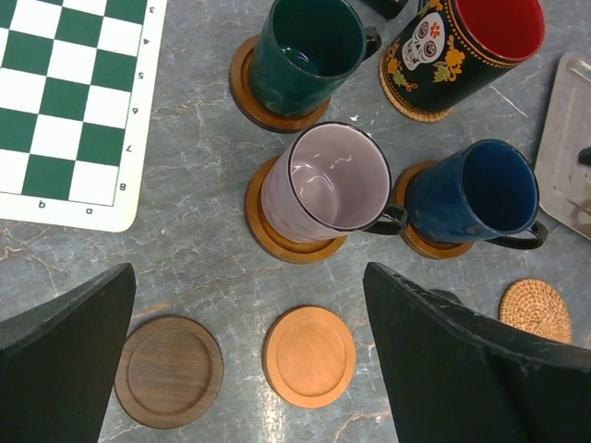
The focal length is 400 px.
Do I correct left or right to get aligned with the orange coaster located at x=308, y=362? right
The woven coaster located at x=534, y=311: still ahead of the fingertips after they advance 7.8 centimetres in the direction they face? yes
Tell me whether the jaws would still fall short of the orange coaster located at x=308, y=362 once pushed 4.1 centimetres along their axis. yes
Lateral offset, tool tip to the brown grooved coaster located at x=170, y=371? left by 6.7 centimetres
Find the distance between the brown grooved coaster located at x=170, y=371 and the camera. approximately 33.0 centimetres
How far left or right should I steer the arm to line up with the red-inside cup located at x=504, y=23? right by 25.7 centimetres
Tell me how much farther the gripper must advance to line up with the red-inside cup located at x=504, y=23. approximately 32.8 centimetres
